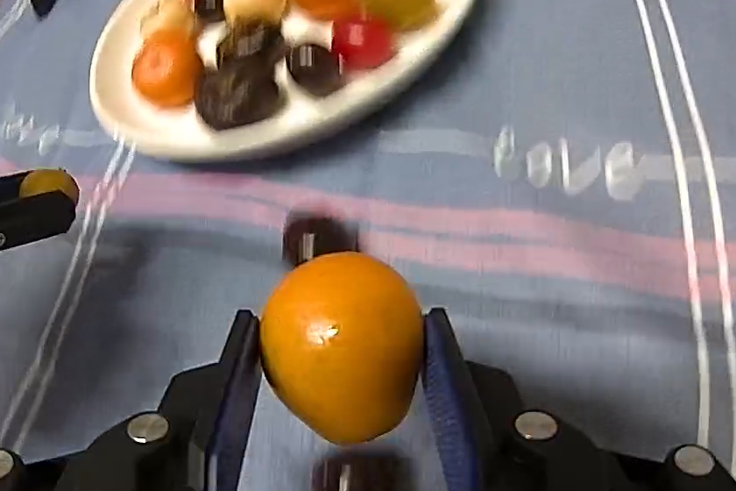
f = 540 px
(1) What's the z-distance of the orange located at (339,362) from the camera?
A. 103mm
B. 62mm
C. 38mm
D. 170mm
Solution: A
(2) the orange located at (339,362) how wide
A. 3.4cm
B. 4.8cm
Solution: A
